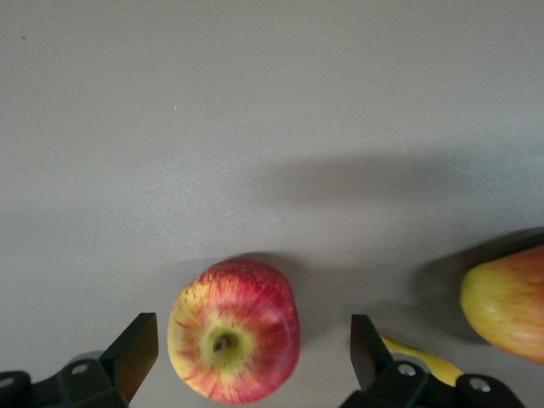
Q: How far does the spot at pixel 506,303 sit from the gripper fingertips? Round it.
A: 13 cm
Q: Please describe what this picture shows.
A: The picture shows a red and yellow apple on a plain grey surface between two black gripper jaws, with a yellow and reddish fruit partly visible at the right edge and a yellow object partly hidden behind the right jaw.
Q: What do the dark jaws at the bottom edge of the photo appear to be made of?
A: Black plastic, seemingly
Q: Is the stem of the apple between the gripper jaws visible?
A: Yes, the stem of that apple is visible.
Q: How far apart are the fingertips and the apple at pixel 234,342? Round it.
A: 1 cm
